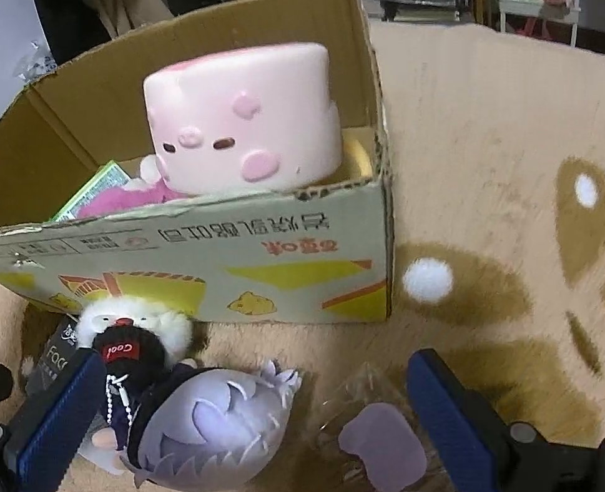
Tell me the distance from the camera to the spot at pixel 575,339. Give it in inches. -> 6.3 inches
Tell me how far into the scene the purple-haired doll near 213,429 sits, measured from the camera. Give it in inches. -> 4.9 inches
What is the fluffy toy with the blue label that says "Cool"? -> The label that says "Cool" is red, not blue, and it is on a small white fluffy plush toy.
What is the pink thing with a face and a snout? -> A pig-faced toy
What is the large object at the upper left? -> It is an open cardboard box with things inside.
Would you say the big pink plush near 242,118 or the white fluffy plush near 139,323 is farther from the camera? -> The white fluffy plush
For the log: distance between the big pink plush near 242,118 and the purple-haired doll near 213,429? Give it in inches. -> 4.3 inches
